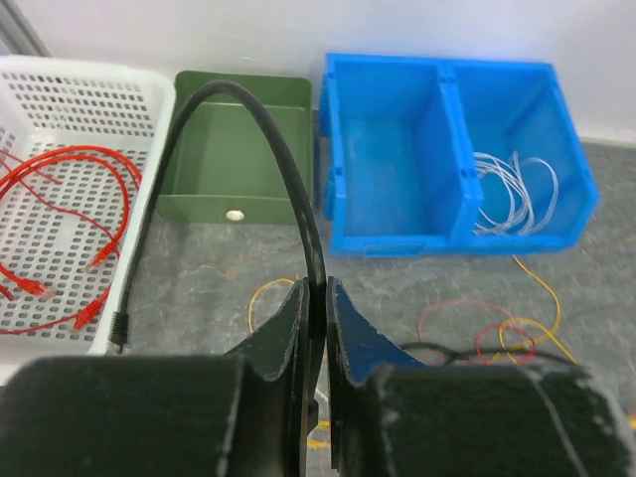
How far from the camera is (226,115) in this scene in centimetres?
56.2

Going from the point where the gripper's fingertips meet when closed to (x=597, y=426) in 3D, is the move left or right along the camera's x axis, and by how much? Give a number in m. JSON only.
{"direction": "right", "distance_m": 0.024}

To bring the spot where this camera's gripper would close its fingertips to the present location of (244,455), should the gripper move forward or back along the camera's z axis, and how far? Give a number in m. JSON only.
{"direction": "back", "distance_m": 0.114}

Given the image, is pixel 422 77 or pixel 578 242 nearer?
pixel 422 77

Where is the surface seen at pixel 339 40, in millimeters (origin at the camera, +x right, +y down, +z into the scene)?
(21, -262, 508)

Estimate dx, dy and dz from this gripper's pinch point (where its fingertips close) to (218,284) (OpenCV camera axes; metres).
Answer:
(-0.126, 0.036, 0.321)

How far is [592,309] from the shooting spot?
0.51 meters

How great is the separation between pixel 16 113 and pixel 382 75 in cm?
47.4

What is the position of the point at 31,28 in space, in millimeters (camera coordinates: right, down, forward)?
(-395, -286, 521)

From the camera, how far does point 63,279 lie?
0.45m

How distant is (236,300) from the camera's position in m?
0.47

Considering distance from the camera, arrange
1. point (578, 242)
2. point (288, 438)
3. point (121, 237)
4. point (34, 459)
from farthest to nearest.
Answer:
point (578, 242) → point (121, 237) → point (288, 438) → point (34, 459)

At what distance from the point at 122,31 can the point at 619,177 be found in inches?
29.68

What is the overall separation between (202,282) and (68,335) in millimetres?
153

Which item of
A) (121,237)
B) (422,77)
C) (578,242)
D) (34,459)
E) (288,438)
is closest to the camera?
(34,459)

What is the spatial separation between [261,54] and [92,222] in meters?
0.31

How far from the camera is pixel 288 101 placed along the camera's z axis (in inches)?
22.48

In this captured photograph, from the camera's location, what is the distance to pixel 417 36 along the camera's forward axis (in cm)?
49.5

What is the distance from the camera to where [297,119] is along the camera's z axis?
0.57 metres

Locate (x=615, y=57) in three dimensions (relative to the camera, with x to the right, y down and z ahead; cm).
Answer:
(37.8, -23.7, 49.9)

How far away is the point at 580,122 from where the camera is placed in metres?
0.61

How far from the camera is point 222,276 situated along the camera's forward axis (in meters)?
0.47

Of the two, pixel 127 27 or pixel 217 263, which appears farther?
pixel 127 27

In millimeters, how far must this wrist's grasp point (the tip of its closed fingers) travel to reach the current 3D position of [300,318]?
46

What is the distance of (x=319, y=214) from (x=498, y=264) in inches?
9.75

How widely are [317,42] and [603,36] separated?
1.166ft

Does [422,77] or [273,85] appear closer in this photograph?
[422,77]
